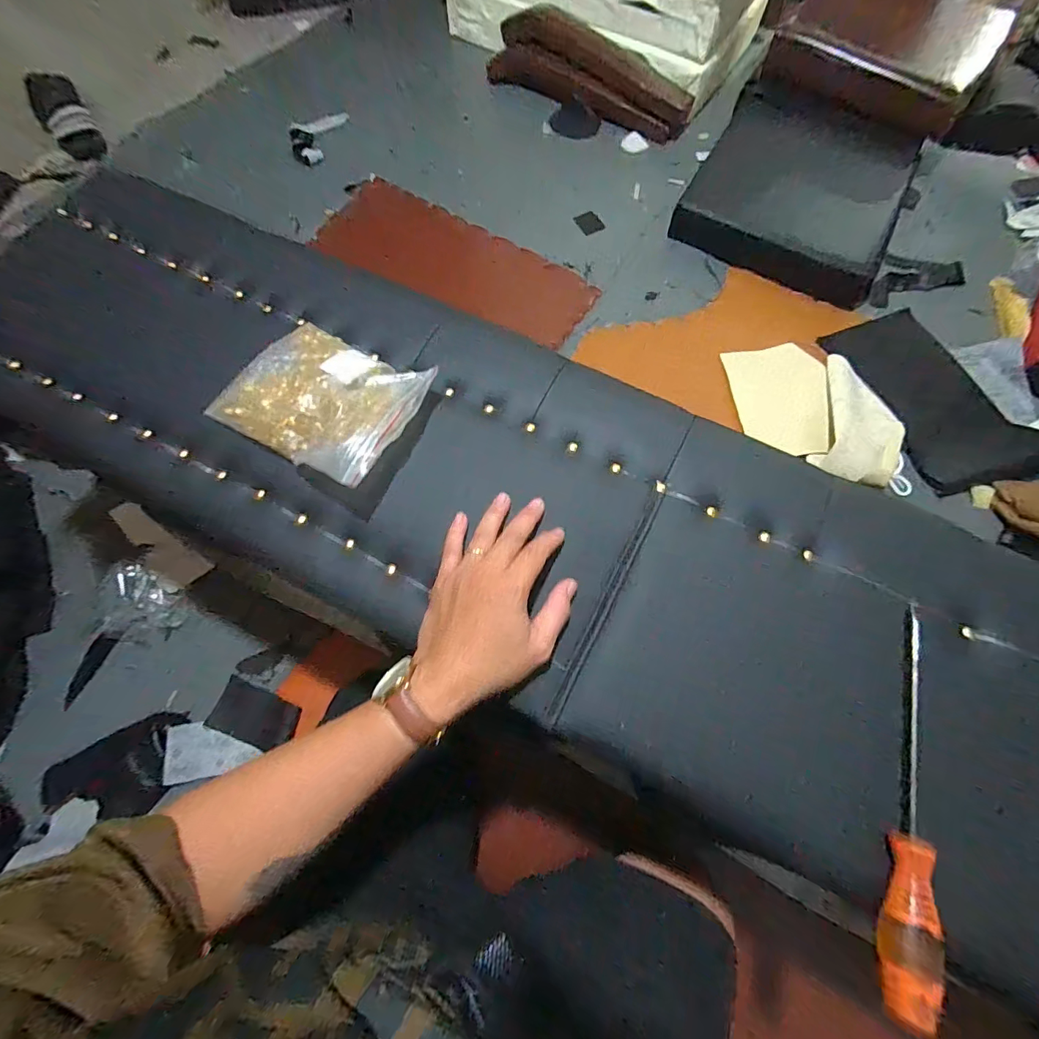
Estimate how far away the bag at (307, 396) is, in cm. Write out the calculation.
Edge pixels: (253, 358), (399, 436)
Real size ≈ 16.1 cm
Size in the image = sqrt((399 - 253)^2 + (436 - 358)^2) = 166 px
Focal length ≈ 450 px
Distance = focal length * real size / size in the image = 450 * 16.1 / 166 = 43.6 cm
